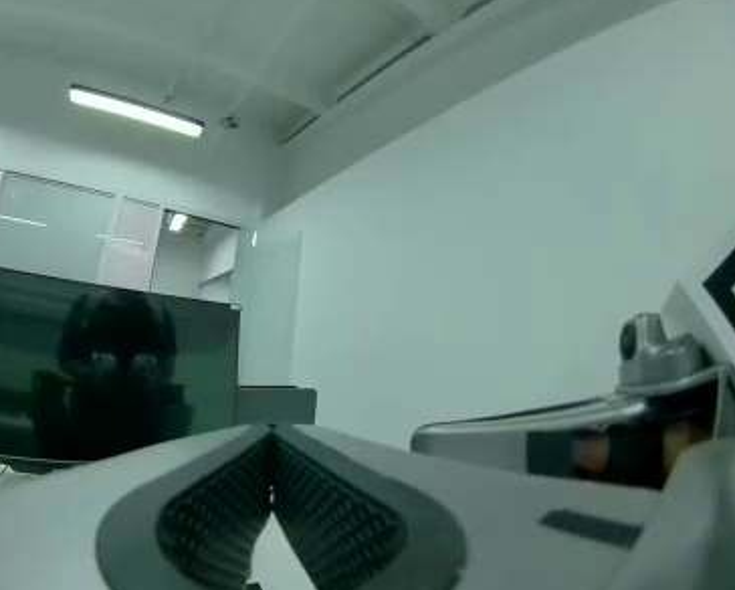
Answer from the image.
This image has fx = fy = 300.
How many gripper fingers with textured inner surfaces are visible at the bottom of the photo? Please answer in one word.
Two

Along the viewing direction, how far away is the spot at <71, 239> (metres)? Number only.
1.85

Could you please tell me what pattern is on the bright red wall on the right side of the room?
The wall on the right is actually a plain, pale colour rather than bright red, and it has no visible pattern.

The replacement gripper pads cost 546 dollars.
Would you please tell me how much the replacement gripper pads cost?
The replacement gripper pads cost 546 dollars.

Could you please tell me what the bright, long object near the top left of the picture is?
It is a ceiling light that is switched on.

